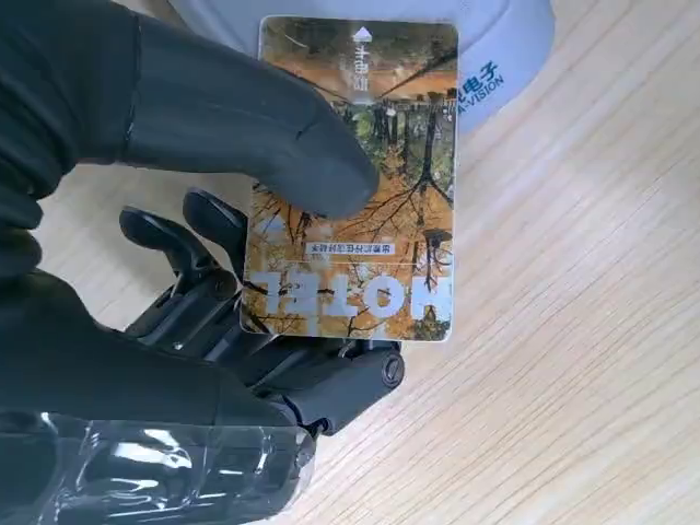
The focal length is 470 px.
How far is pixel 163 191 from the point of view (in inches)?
7.38

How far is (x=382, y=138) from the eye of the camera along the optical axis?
12.8 centimetres

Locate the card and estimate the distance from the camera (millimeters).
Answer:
(404,191), 127 millimeters

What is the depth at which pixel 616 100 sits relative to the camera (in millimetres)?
170

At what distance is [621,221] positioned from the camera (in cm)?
17.9

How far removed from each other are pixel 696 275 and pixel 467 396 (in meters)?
0.104

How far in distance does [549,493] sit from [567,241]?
0.381ft

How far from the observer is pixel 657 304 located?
187 mm

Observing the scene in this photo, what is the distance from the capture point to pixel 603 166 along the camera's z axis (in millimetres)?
175

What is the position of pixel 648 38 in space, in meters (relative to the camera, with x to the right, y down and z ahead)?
(0.107, -0.080, 0.165)

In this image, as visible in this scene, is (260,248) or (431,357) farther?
(431,357)

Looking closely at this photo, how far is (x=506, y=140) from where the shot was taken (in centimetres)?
16.9

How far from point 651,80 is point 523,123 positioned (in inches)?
1.98

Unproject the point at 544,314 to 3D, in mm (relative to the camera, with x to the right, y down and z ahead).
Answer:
(78, 21, 187)

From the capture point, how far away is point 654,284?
185mm

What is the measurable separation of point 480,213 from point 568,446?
0.112m

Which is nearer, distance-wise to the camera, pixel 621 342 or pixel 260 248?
pixel 260 248

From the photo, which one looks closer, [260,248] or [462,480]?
[260,248]
